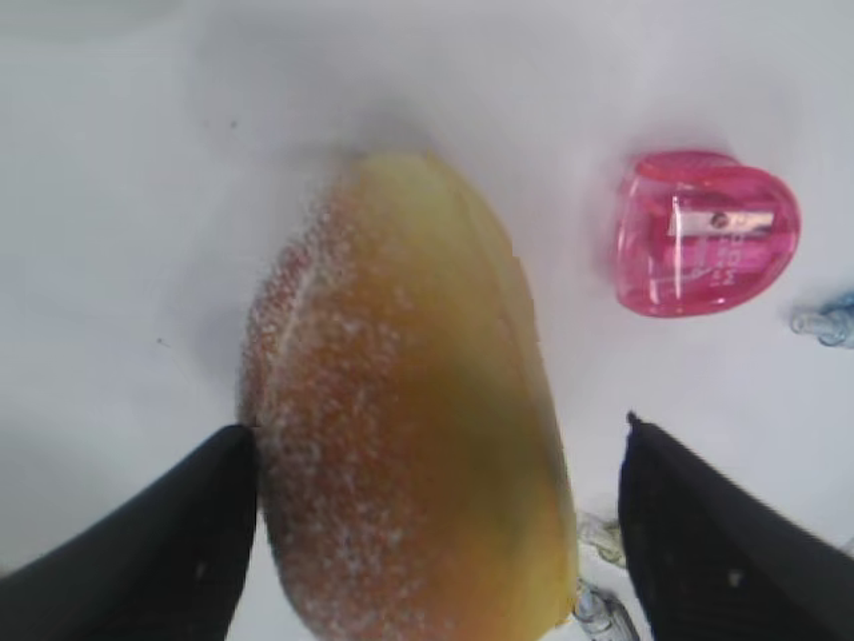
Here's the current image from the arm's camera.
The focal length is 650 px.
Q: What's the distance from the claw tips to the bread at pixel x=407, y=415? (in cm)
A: 2.6 cm
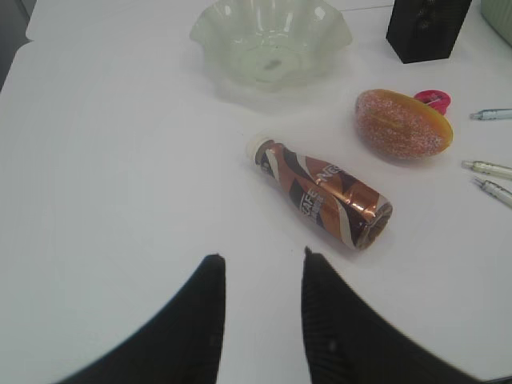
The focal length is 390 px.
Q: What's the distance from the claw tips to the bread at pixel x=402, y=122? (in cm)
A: 34.9 cm
